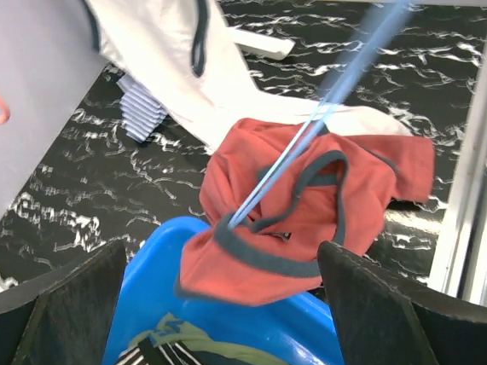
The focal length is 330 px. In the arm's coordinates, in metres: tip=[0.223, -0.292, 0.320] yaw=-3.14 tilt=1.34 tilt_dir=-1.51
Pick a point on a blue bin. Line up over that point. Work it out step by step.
Blue bin: at (292, 334)
Spot straight below the gripper: (286, 331)
Error right in the image ≈ 0.008 m
Error up in the image ≈ -0.004 m
Image right, in the arm's axes = (cos(yaw), sin(yaw)) = (cos(-3.14), sin(-3.14)) = (-1.000, -0.002)
Image up, in the arm's axes = (-sin(yaw), cos(yaw)) = (0.002, -1.000)
Move = error right · image right + error up · image up = 0.008 · (-1.000, -0.002) + (-0.004) · (0.002, -1.000) = (-0.008, 0.004) m
New position = tip + move = (0.223, -0.292) + (-0.008, 0.004) = (0.215, -0.288) m
Length of the move = √((-0.008)² + 0.004²) = 0.009 m
Already lined up (within 0.02 m)? 0.009 < 0.02, so yes
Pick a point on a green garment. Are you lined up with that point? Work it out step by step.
Green garment: at (229, 358)
Spot straight below the gripper: (286, 331)
Error right in the image ≈ -0.061 m
Error up in the image ≈ -0.033 m
Image right, in the arm's axes = (cos(yaw), sin(yaw)) = (cos(-3.14), sin(-3.14)) = (-1.000, -0.002)
Image up, in the arm's axes = (-sin(yaw), cos(yaw)) = (0.002, -1.000)
Move = error right · image right + error up · image up = -0.061 · (-1.000, -0.002) + (-0.033) · (0.002, -1.000) = (0.061, 0.033) m
New position = tip + move = (0.223, -0.292) + (0.061, 0.033) = (0.284, -0.259) m
Length of the move = √(0.061² + 0.033²) = 0.069 m
Lined up (within 0.02 m)? 0.069 ≥ 0.02, so no
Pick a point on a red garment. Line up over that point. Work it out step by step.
Red garment: at (213, 273)
Spot straight below the gripper: (286, 331)
Error right in the image ≈ -0.038 m
Error up in the image ≈ 0.022 m
Image right, in the arm's axes = (cos(yaw), sin(yaw)) = (cos(-3.14), sin(-3.14)) = (-1.000, -0.002)
Image up, in the arm's axes = (-sin(yaw), cos(yaw)) = (0.002, -1.000)
Move = error right · image right + error up · image up = -0.038 · (-1.000, -0.002) + 0.022 · (0.002, -1.000) = (0.038, -0.022) m
New position = tip + move = (0.223, -0.292) + (0.038, -0.022) = (0.261, -0.314) m
Length of the move = √(0.038² + (-0.022)²) = 0.044 m
Already lined up (within 0.02 m)? 0.044 ≥ 0.02, so no
